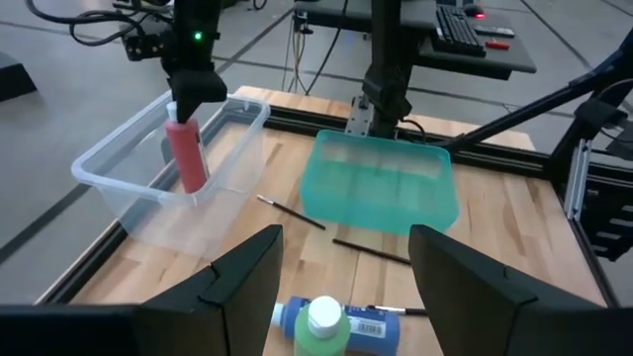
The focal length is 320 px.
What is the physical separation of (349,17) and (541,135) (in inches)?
75.48

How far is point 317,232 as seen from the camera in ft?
1.736

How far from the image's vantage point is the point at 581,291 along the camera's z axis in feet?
1.552

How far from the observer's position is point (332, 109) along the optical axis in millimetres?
813

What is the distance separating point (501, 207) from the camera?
59.7 cm

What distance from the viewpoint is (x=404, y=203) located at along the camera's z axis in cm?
59.1

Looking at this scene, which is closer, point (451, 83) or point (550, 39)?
point (451, 83)

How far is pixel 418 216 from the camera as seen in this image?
19.78 inches

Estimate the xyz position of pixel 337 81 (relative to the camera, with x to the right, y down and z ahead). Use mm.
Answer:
(166, -889, 2849)

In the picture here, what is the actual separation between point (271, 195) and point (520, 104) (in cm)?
283.5

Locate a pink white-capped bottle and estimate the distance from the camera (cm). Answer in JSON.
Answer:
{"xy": [188, 153], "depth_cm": 50.9}

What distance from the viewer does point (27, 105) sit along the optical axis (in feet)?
7.630

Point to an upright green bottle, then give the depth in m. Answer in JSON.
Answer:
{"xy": [321, 321], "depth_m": 0.254}

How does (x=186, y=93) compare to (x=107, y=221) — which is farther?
(x=107, y=221)

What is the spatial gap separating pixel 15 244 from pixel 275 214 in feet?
5.352

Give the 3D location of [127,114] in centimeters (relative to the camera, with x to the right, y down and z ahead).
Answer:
(-140.1, -49.1, 231.9)

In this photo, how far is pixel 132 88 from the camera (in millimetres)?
2604

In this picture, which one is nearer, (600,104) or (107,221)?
(600,104)

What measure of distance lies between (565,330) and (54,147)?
8.531 feet
